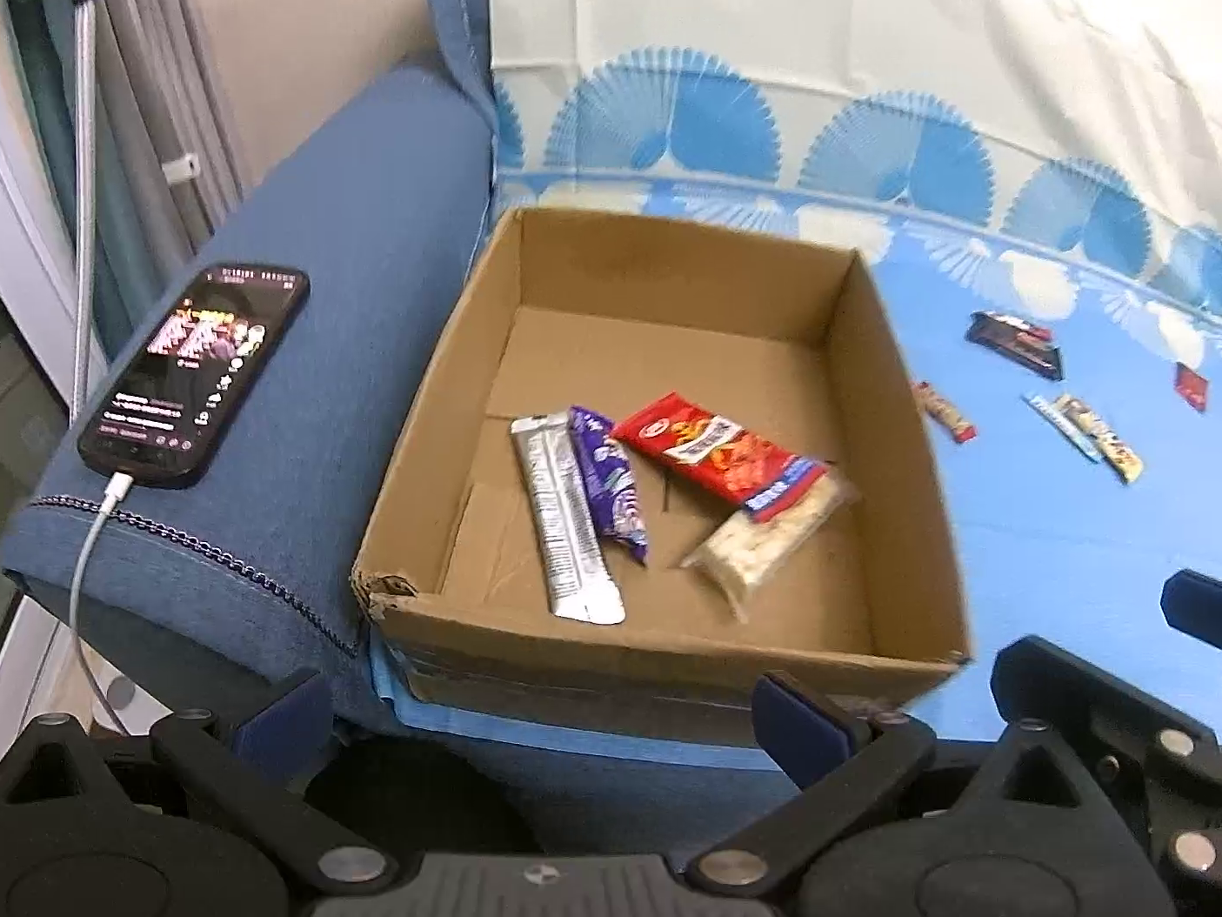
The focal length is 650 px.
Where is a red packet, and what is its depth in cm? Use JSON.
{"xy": [713, 447], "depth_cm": 41.3}
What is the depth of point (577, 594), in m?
0.368
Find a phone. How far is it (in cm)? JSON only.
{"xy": [200, 371], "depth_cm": 29.3}
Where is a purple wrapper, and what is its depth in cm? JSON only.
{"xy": [610, 485], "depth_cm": 39.5}
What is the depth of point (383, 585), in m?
0.272
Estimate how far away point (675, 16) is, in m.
0.530
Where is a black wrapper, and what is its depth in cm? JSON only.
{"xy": [1012, 341], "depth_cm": 53.9}
